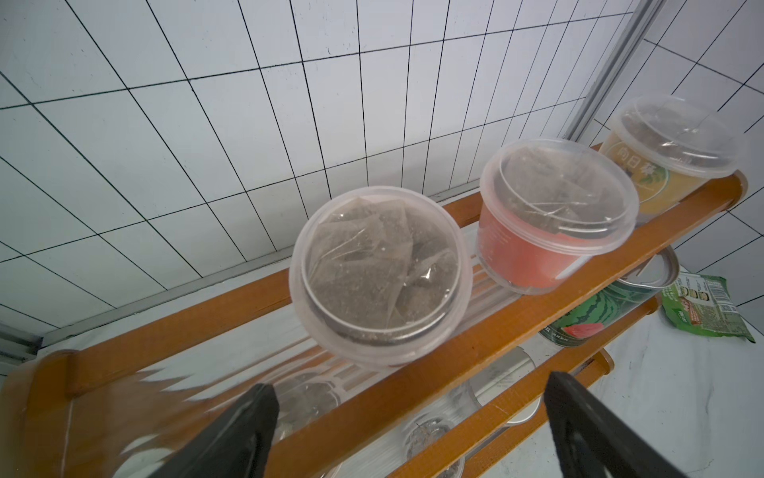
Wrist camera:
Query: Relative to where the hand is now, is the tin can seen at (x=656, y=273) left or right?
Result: right
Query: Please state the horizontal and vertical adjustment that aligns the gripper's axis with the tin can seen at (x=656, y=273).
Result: right 20.2 centimetres / down 2.6 centimetres
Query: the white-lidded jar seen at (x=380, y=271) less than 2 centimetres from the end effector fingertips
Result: no
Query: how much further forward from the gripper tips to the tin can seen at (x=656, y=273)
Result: 11.0 centimetres
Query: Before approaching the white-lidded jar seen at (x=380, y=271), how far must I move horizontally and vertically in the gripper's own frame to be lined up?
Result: left 0.5 centimetres / up 2.7 centimetres
